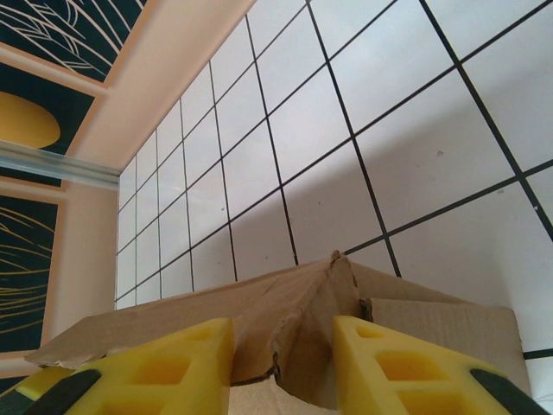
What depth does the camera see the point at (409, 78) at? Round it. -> 28 cm
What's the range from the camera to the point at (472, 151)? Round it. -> 24 cm
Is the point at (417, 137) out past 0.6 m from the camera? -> No
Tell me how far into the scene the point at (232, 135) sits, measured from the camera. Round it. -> 47 cm
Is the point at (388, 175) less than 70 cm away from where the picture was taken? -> Yes
